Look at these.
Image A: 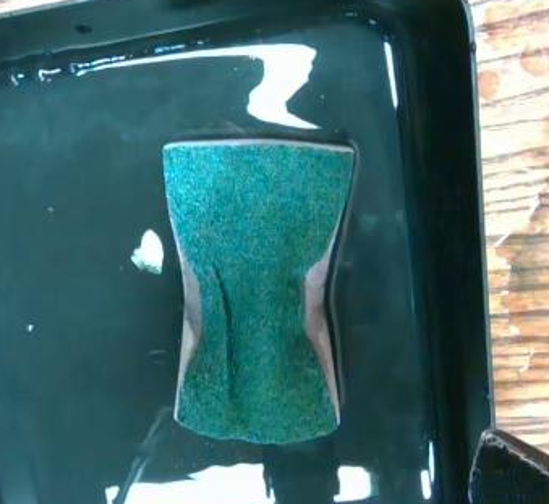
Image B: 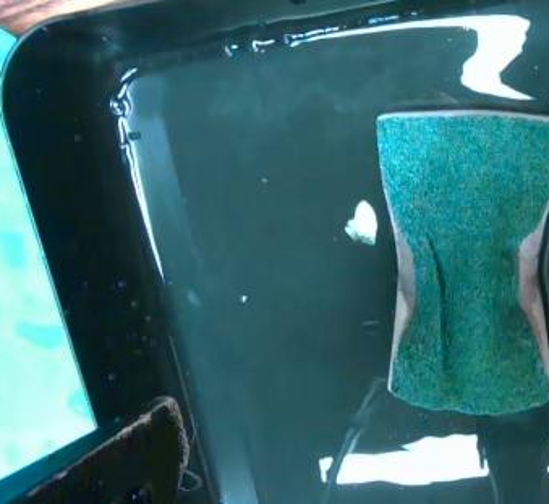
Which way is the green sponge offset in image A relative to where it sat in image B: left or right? left
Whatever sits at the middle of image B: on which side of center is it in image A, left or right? left
